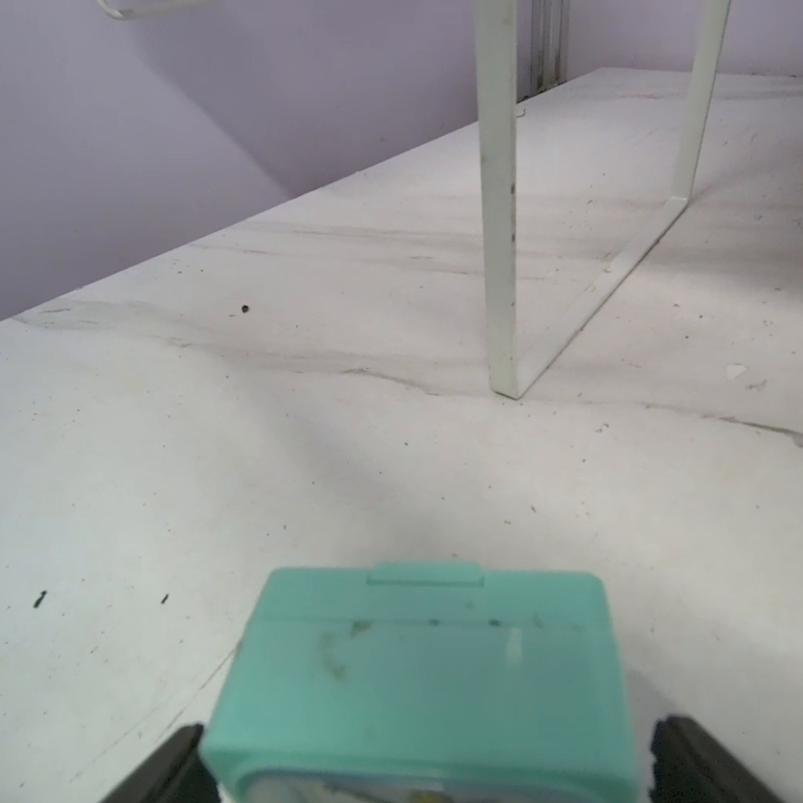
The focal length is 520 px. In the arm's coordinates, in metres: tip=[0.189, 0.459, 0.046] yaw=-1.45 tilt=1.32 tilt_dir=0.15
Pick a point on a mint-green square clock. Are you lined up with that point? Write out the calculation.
Mint-green square clock: pixel (420, 682)
Spot straight below the gripper: (433, 748)
Error right in the image ≈ 0.002 m
Error up in the image ≈ -0.003 m
Image right, in the arm's axes = (cos(yaw), sin(yaw)) = (cos(-1.45), sin(-1.45)) = (0.121, -0.993)
Image up, in the arm's axes = (-sin(yaw), cos(yaw)) = (0.993, 0.121)
Move = error right × image right + error up × image up = 0.002 × (0.121, -0.993) + (-0.003) × (0.993, 0.121) = (-0.003, -0.002) m
New position = tip + move = (0.189, 0.459) + (-0.003, -0.002) = (0.186, 0.457) m
Length of the move = √((-0.003)² + (-0.002)²) = 0.004 m
Lined up (within 0.02 m)? 0.004 < 0.02, so yes
